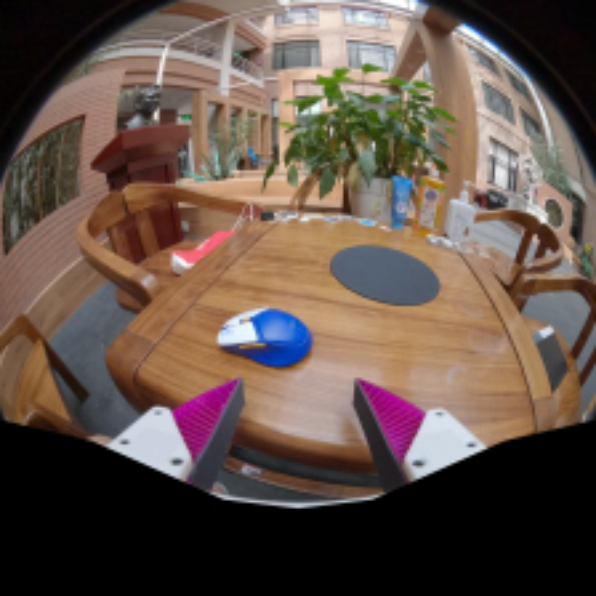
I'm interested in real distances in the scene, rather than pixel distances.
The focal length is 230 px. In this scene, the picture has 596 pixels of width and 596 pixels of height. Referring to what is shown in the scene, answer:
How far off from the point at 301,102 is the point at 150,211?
1.256m

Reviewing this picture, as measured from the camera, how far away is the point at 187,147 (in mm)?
4712

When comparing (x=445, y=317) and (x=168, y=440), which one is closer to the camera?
(x=168, y=440)

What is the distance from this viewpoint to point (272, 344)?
0.237 metres

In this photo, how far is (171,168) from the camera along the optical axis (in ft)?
4.381

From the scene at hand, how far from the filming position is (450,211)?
0.552 meters

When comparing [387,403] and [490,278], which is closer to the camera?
[387,403]

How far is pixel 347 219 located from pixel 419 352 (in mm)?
514

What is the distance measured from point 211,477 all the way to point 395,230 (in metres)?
0.688

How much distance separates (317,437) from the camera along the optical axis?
17.8 cm

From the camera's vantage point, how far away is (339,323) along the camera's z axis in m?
0.302

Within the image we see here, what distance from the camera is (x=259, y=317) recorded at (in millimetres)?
255

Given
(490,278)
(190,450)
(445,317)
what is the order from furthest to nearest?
(490,278), (445,317), (190,450)

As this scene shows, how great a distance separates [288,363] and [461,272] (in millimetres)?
437

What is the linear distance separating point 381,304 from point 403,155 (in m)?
0.917

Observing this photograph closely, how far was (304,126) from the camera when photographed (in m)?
1.022

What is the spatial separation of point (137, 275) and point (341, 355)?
1.511 feet

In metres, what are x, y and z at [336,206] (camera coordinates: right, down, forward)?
(0.280, -0.670, 1.608)

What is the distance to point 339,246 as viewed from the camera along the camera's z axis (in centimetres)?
50.4

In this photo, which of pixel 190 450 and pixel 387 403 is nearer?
pixel 190 450

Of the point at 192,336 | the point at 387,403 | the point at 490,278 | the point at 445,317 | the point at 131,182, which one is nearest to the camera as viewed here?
the point at 387,403

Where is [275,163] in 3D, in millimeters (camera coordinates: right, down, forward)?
(-114, -661, 1014)

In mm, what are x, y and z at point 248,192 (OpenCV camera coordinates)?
(-497, -1045, 2133)
